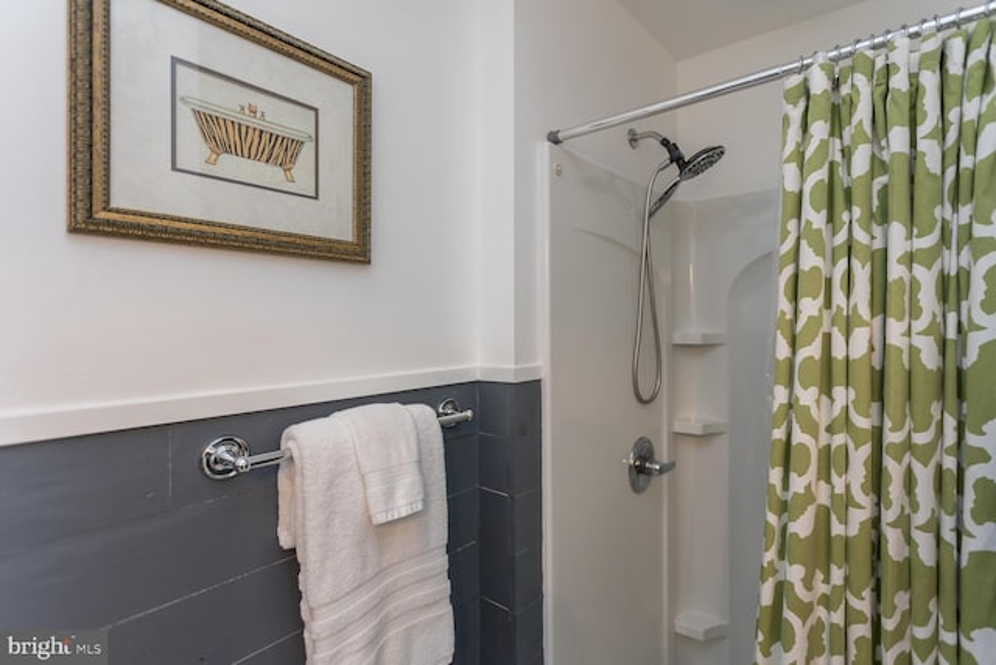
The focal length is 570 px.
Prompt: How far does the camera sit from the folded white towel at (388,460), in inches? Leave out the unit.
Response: 40.3

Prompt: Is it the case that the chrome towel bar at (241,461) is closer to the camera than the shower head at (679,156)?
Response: yes

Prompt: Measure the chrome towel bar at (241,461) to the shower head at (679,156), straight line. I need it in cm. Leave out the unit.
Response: 144.7

